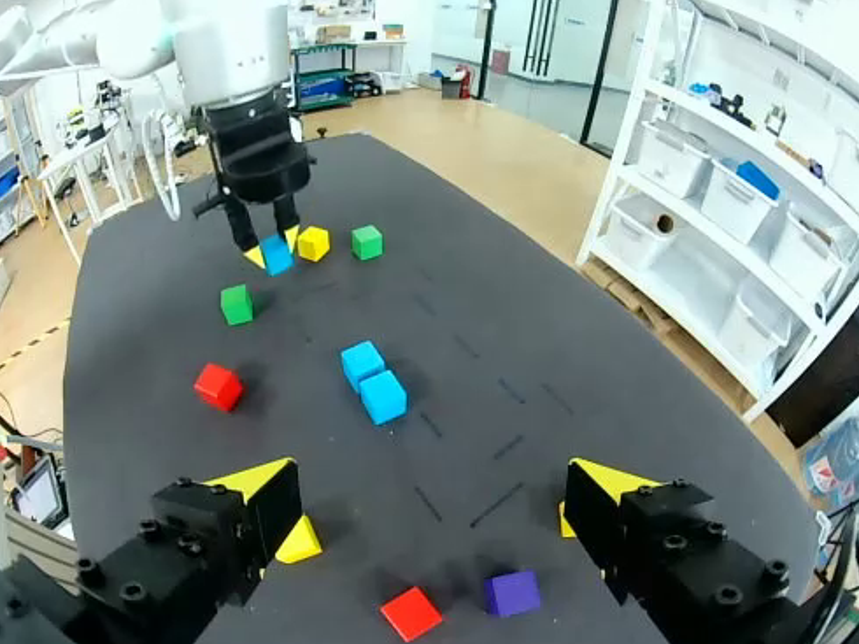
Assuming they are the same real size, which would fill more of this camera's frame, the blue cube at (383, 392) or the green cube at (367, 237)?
The blue cube

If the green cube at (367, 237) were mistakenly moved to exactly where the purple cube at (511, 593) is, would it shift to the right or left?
Right

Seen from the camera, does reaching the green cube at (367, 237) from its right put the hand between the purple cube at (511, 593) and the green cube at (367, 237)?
Yes

